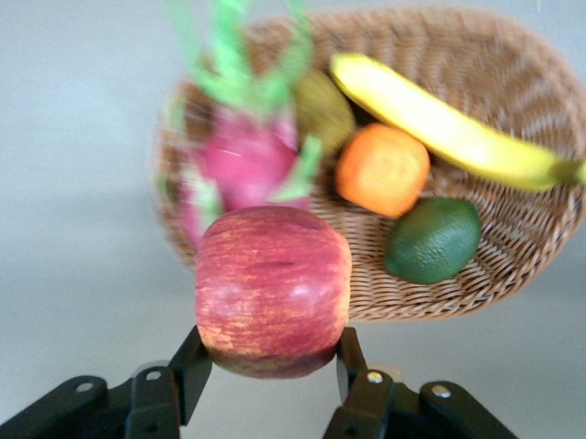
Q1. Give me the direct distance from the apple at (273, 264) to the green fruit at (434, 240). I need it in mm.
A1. 192 mm

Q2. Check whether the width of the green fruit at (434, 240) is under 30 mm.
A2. no

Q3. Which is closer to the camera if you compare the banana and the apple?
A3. the apple

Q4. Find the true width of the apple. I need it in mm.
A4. 60 mm

